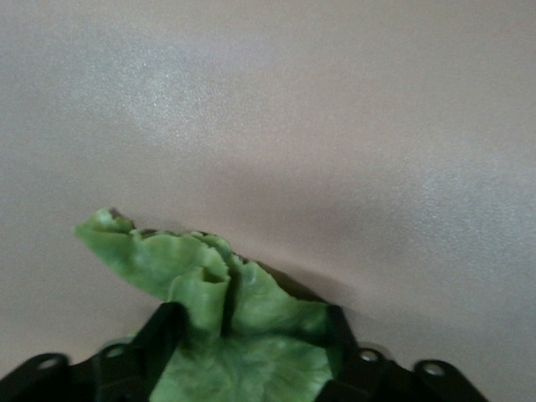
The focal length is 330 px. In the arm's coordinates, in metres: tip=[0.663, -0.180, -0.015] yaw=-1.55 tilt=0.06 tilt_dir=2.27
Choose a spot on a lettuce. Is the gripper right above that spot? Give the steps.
Lettuce: pixel (219, 322)
Going straight down, the gripper lands at: (250, 327)
Offset right in the picture ≈ -0.011 m
Offset up in the picture ≈ 0.013 m
Picture right, in the arm's axes = (cos(yaw), sin(yaw)) = (cos(-1.55), sin(-1.55)) = (0.021, -1.000)
Picture up, in the arm's axes = (-sin(yaw), cos(yaw)) = (1.000, 0.021)
Move = offset right · picture right + offset up · picture up = -0.011 · (0.021, -1.000) + 0.013 · (1.000, 0.021) = (0.013, 0.011) m
Goal = tip + move = (0.663, -0.180) + (0.013, 0.011) = (0.676, -0.169) m
Distance to move = √(0.013² + 0.011²) = 0.017 m
Lined up (within 0.02 m)? 0.017 < 0.02, so yes
